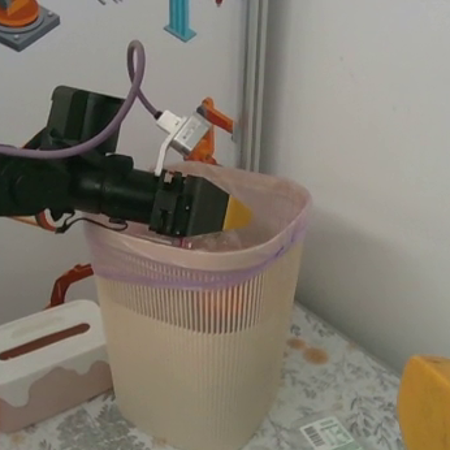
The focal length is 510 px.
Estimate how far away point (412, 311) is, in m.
0.79
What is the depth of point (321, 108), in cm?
88.0
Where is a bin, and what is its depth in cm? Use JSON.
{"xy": [195, 320], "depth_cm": 54.1}
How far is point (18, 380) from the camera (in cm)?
64.3
